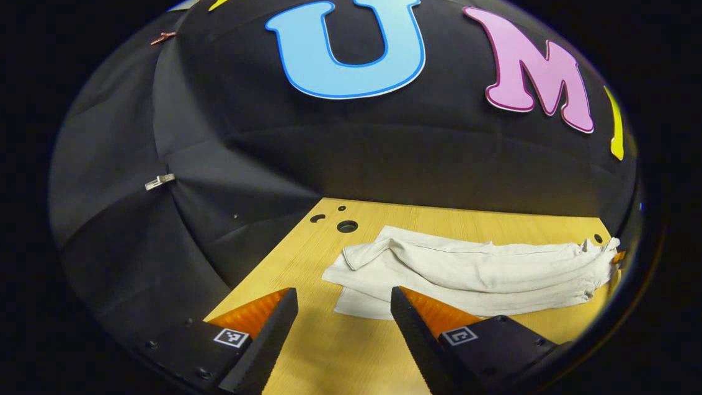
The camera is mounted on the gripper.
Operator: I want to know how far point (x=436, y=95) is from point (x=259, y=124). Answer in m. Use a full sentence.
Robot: The Euclidean distance from point (x=436, y=95) to point (x=259, y=124) measures 0.421 m.
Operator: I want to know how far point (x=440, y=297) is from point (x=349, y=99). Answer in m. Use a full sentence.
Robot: The Euclidean distance from point (x=440, y=297) to point (x=349, y=99) measures 0.444 m.
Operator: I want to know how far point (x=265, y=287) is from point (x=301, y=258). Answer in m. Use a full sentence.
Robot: The Euclidean distance from point (x=265, y=287) to point (x=301, y=258) measures 0.112 m.
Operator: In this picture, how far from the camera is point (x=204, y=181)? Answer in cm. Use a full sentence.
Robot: The depth of point (x=204, y=181) is 50.7 cm.
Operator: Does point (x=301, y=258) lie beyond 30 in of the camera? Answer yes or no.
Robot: no
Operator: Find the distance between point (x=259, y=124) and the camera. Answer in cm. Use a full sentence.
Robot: Seen from the camera, point (x=259, y=124) lies at a depth of 44.5 cm.
